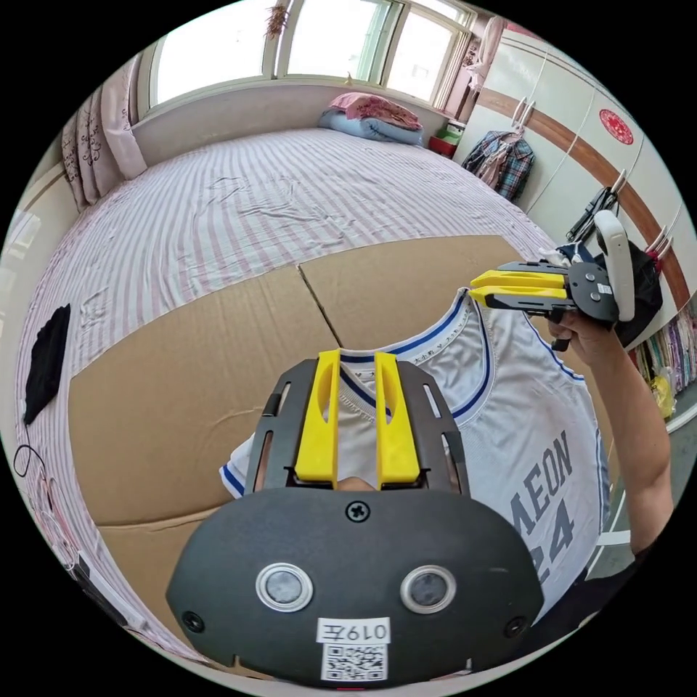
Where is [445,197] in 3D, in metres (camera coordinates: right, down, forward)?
(0.407, -0.678, 0.683)

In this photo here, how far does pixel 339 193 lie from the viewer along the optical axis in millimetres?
540

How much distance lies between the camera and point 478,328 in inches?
13.59

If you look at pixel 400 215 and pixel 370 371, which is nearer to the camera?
pixel 370 371

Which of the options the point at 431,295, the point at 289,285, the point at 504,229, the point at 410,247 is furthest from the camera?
the point at 504,229

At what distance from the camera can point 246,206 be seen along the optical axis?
45.1 cm

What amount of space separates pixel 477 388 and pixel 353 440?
0.704ft

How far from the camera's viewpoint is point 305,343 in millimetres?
277

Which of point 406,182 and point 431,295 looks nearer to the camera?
point 431,295

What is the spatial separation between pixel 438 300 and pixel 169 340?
46.7 cm

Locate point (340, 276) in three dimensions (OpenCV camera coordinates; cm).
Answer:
(-2.0, -13.2, 33.6)

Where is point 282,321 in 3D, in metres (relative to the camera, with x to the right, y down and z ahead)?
(-0.102, -0.047, 0.284)

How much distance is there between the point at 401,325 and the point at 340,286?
0.118 metres

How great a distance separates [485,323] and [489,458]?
252 millimetres

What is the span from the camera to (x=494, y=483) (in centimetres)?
22.9

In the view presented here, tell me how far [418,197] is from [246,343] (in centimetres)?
78.8

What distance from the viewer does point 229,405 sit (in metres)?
0.227

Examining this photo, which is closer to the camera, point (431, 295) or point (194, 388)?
point (194, 388)

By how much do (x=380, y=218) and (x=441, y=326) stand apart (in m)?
0.381

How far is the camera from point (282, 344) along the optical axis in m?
0.271

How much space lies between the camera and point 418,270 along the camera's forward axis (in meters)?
0.378

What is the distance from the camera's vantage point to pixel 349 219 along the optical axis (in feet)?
1.574

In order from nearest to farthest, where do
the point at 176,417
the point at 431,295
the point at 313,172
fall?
the point at 176,417 < the point at 431,295 < the point at 313,172
